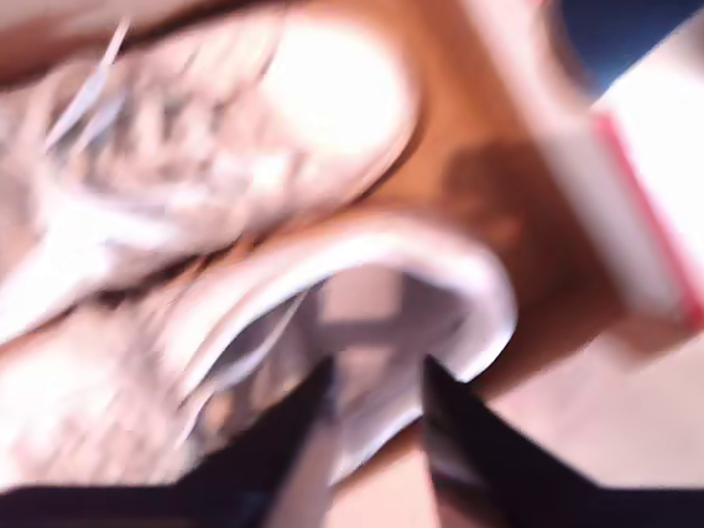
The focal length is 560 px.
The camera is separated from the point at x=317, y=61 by 10.2 inches.
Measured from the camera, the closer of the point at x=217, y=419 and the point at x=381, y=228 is the point at x=381, y=228.
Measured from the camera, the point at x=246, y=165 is 10.2 inches away.
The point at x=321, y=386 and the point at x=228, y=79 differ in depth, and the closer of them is the point at x=321, y=386.
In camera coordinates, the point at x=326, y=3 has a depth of 11.1 inches.
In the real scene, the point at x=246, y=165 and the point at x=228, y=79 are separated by 1.6 inches, point to point.
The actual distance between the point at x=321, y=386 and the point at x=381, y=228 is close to 4.3 inches.
